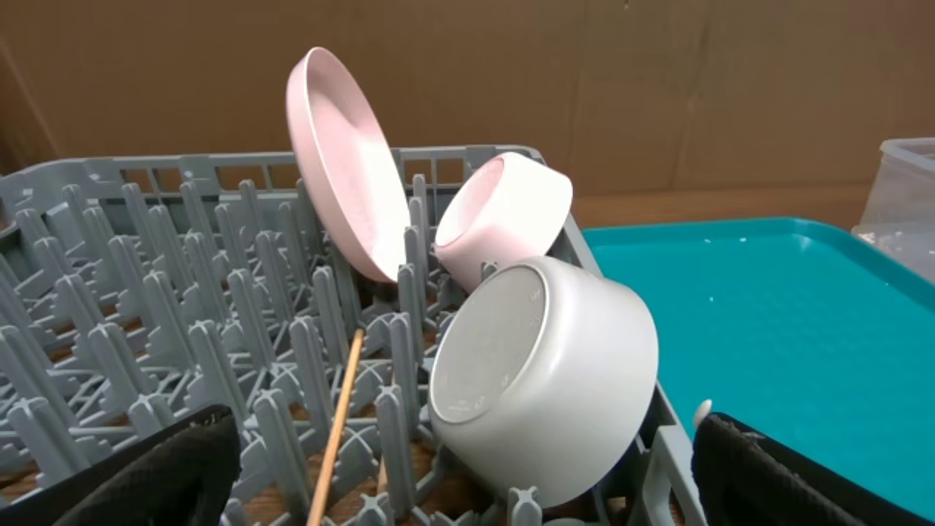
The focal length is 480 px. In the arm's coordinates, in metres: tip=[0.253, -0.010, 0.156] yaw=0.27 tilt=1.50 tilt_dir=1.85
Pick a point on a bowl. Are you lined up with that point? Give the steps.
Bowl: at (544, 371)
Spot straight below the gripper: below the image
Gap right in the image ~ 0.029 m
Gap up in the image ~ 0.070 m
Image right, in the arm's axes = (cos(yaw), sin(yaw)) = (cos(0.27), sin(0.27)) = (0.964, 0.267)
Image up, in the arm's axes = (-sin(yaw), cos(yaw)) = (-0.267, 0.964)
Move = gap right * image right + gap up * image up = 0.029 * (0.964, 0.267) + 0.070 * (-0.267, 0.964) = (0.009, 0.075) m
New position = tip + move = (0.253, -0.010) + (0.009, 0.075) = (0.262, 0.065) m
Distance to move = sqrt(0.009**2 + 0.075**2) = 0.076 m
Lined up (within 0.02 m)? 0.076 >= 0.02, so no
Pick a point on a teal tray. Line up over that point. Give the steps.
Teal tray: at (794, 314)
Spot straight below the gripper: below the image
Gap right in the image ~ 0.267 m
Gap up in the image ~ 0.252 m
Image right, in the arm's axes = (cos(yaw), sin(yaw)) = (cos(0.27), sin(0.27)) = (0.964, 0.267)
Image up, in the arm's axes = (-sin(yaw), cos(yaw)) = (-0.267, 0.964)
Move = gap right * image right + gap up * image up = 0.267 * (0.964, 0.267) + 0.252 * (-0.267, 0.964) = (0.190, 0.314) m
New position = tip + move = (0.253, -0.010) + (0.190, 0.314) = (0.443, 0.304) m
Distance to move = sqrt(0.190**2 + 0.314**2) = 0.367 m
Lined up already (within 0.02 m)? 0.367 >= 0.02, so no
